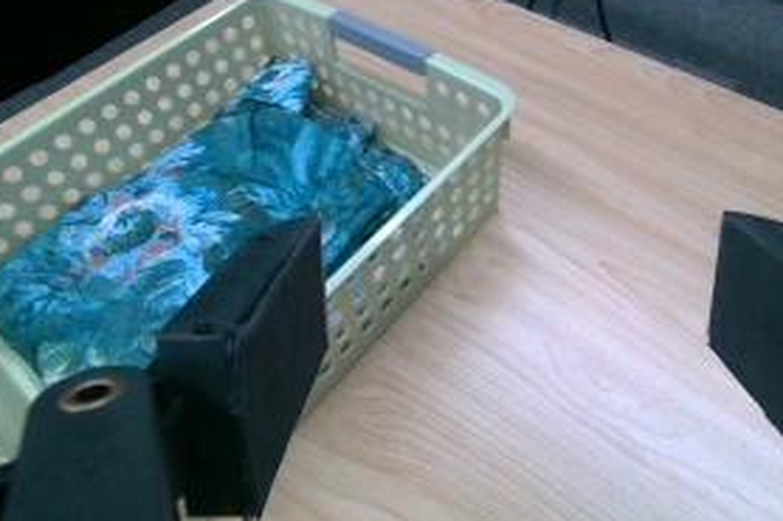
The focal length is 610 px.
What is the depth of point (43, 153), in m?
0.33
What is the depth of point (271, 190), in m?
0.36
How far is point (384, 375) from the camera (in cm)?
31.7
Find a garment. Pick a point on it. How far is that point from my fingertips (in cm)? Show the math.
Where the fingertips would meet: pixel (512, 246), depth ≈ 11.2 cm
Garment: pixel (283, 161), depth ≈ 37.5 cm
Ahead = object depth - fingertip depth = 37.5 - 11.2 = 26.3 cm
Right of the fingertips ≈ -11.9 cm
Down from the fingertips ≈ -3.6 cm
Distance = √(ahead² + right² + down²) = √(26.3² + (-11.9)² + (-3.6)²) = 29.1 cm
